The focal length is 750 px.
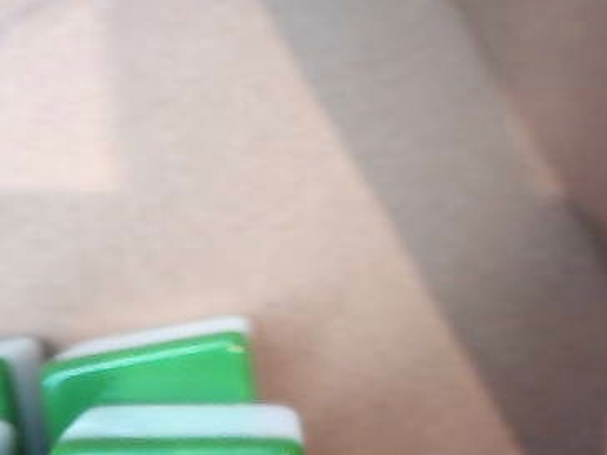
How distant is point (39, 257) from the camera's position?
0.133m

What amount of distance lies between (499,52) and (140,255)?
0.231 ft

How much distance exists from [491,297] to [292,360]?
3.8 cm

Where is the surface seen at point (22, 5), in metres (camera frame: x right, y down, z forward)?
(-0.048, -0.038, 0.130)

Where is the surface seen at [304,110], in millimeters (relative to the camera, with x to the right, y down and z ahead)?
(0, -20, 134)

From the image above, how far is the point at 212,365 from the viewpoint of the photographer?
114 mm

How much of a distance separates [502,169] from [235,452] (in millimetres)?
72

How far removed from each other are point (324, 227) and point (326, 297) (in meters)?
0.013

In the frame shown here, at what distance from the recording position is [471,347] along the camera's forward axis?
13.8cm

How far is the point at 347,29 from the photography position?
0.133 metres

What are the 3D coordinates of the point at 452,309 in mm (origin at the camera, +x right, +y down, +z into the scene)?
(27, 15, 137)

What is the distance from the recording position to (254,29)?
132mm

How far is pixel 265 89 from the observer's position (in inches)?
5.24

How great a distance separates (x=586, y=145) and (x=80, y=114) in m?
0.083

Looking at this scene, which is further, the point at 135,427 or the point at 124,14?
the point at 124,14

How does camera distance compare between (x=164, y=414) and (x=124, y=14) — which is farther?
(x=124, y=14)

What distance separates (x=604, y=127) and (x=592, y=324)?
0.044 m

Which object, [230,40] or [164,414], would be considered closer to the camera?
[164,414]

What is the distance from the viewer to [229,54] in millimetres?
132

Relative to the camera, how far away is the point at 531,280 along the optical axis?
137mm

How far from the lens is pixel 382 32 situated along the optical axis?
0.133 metres
